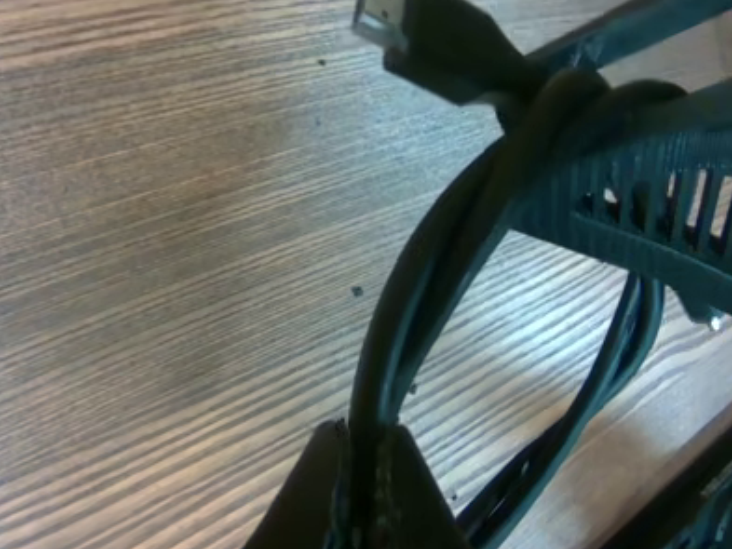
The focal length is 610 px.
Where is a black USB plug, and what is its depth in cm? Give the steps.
Location: (449, 49)
Edge pixels: (420, 85), (470, 4)
Size in pixels = sqrt((470 - 420)^2 + (85 - 4)^2) = 95 px
True size: about 2.0 cm
Depth = focal length * true size / size in pixels = 610 * 2.0 / 95 = 12.8 cm
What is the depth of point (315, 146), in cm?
23.0
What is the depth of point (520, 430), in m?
0.324
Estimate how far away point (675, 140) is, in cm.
10.1
